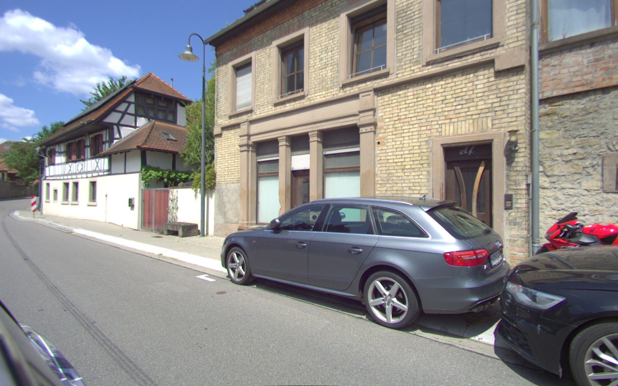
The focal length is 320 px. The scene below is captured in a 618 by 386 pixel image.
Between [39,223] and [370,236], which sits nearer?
[370,236]

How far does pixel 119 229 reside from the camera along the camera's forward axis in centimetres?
1580

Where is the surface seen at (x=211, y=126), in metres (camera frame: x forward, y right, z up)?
(12.38, -3.57, 2.45)

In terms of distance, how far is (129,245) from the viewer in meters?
10.1

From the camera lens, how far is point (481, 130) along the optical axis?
19.4ft

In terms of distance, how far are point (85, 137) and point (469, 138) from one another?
2196 centimetres

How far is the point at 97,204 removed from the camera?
18.2 meters

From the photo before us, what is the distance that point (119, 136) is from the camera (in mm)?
18216

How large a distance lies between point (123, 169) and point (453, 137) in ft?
52.8

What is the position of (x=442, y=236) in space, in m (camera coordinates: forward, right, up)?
(3.33, 1.43, -0.45)

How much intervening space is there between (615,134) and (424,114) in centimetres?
300

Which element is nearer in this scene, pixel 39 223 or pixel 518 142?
pixel 518 142

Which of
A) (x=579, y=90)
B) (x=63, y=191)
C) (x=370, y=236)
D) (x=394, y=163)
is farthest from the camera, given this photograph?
(x=63, y=191)

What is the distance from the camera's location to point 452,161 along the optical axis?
21.2 feet

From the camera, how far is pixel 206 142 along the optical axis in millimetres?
12495

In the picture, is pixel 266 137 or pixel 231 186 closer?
pixel 266 137

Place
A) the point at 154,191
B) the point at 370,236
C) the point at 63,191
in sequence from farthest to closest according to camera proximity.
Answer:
the point at 63,191, the point at 154,191, the point at 370,236

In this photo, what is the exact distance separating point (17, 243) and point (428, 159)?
44.1 feet

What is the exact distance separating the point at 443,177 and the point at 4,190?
207ft

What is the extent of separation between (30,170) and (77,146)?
14013 millimetres

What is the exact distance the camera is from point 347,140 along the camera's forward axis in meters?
8.17

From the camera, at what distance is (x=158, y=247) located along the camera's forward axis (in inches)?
372

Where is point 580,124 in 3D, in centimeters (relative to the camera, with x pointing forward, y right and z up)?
(540, 464, 110)
